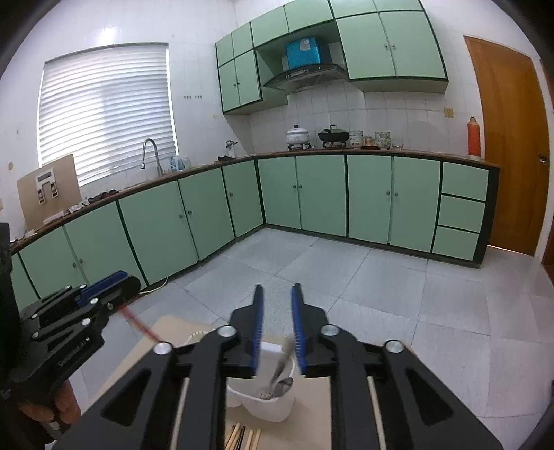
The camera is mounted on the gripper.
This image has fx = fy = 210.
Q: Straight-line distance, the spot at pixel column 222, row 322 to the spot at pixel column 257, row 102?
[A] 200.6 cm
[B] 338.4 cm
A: [A]
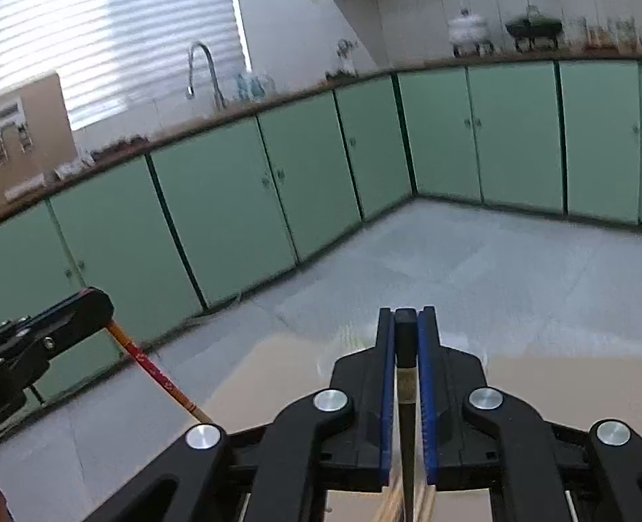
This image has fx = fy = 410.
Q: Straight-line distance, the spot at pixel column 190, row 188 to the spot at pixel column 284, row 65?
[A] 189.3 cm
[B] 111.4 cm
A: [B]
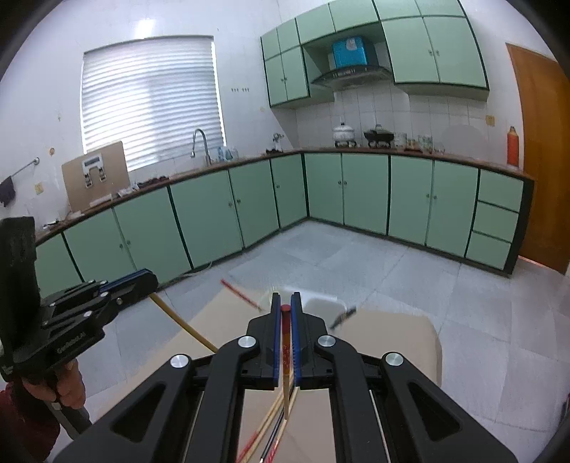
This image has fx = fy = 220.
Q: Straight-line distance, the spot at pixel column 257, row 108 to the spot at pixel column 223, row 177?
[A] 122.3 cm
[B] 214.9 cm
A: [A]
